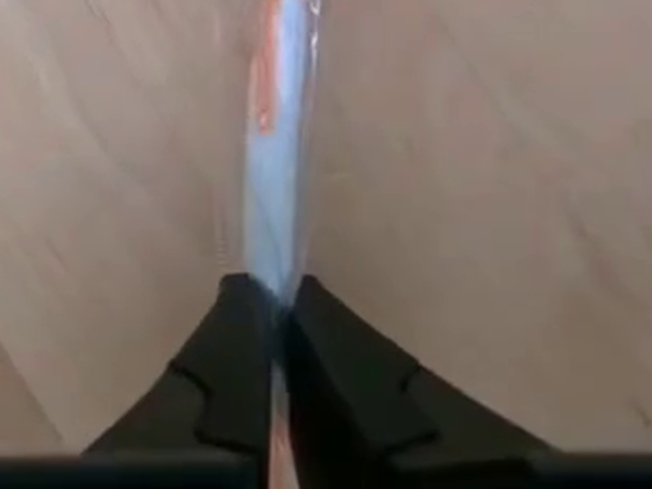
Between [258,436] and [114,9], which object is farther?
[114,9]

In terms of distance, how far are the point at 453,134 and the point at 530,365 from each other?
0.037 m

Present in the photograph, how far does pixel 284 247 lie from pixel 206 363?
0.121 feet

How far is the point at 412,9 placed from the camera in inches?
4.14

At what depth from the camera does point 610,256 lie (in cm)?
11.2

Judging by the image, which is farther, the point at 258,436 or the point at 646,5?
the point at 646,5

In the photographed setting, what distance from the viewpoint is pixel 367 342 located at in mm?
84

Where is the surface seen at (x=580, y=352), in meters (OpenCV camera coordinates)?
(0.037, 0.016, 0.113)

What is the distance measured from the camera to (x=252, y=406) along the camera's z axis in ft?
0.219

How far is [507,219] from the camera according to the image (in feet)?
0.361

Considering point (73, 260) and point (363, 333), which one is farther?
point (73, 260)

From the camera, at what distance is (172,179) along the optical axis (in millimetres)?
106

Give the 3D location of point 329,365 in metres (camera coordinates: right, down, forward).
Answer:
(0.000, 0.013, 0.078)

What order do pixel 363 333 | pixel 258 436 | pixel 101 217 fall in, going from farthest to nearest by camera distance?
pixel 101 217 > pixel 363 333 > pixel 258 436

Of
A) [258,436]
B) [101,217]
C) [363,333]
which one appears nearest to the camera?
[258,436]

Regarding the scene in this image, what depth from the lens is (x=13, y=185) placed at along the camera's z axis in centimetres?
10.5

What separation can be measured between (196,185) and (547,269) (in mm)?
55

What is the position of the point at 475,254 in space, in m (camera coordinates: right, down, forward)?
(0.022, 0.001, 0.110)

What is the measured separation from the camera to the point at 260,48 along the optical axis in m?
0.105

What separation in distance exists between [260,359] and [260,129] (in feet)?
0.138

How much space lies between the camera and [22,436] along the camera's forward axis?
111 millimetres
